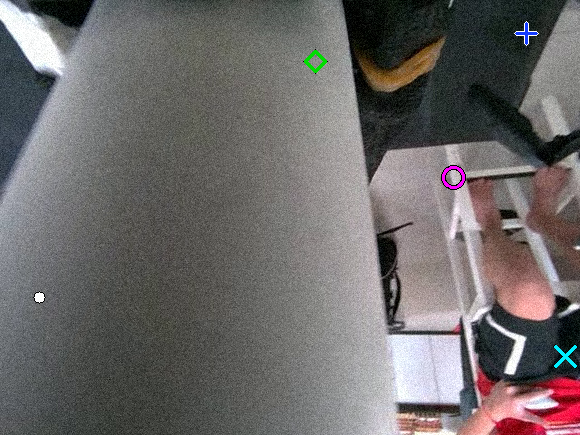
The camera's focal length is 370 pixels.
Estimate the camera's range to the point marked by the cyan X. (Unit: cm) approx. 92.1 cm
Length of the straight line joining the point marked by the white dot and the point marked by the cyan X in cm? approx. 119.4 cm
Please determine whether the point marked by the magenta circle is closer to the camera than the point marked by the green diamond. no
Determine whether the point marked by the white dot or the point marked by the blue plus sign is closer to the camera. the point marked by the white dot
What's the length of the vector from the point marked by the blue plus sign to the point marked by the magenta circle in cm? approx. 99.7 cm
